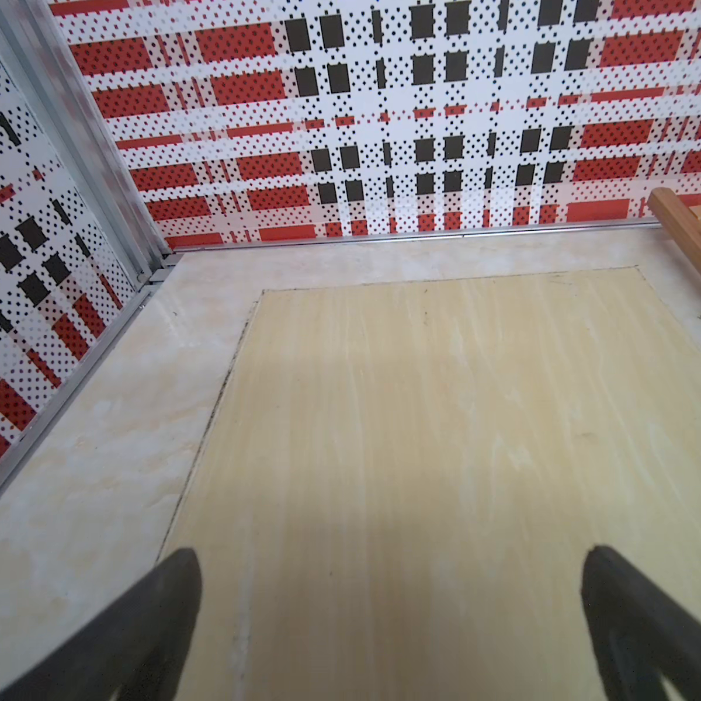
- From fingertips to the pale wooden board near (x=460, y=426), what's the distance? I need it in millimeters. Roughly is fine.
- 144 mm
